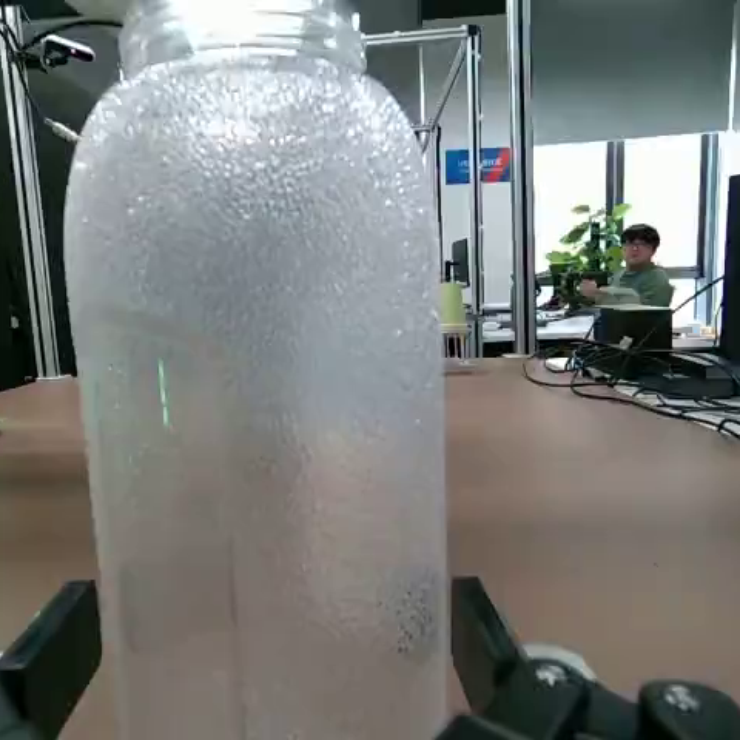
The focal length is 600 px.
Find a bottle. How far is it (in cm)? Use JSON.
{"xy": [264, 387], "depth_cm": 11.8}
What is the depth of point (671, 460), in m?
0.576
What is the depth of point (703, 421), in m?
0.706
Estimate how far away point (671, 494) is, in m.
0.488
